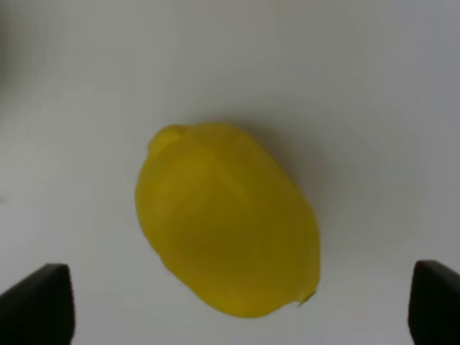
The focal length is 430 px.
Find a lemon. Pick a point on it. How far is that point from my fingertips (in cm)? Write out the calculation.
Where the fingertips would meet: pixel (246, 286), depth ≈ 12.0 cm
Lemon: pixel (226, 219), depth ≈ 16.5 cm
Ahead = object depth − fingertip depth = 16.5 − 12.0 = 4.5 cm
Right of the fingertips ≈ -0.6 cm
Down from the fingertips ≈ -1.4 cm
Total distance = √(ahead² + right² + down²) = √(4.5² + (-0.6)² + (-1.4)²) = 4.8 cm
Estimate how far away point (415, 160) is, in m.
0.205
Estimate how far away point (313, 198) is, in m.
0.212
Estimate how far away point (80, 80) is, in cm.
20.8
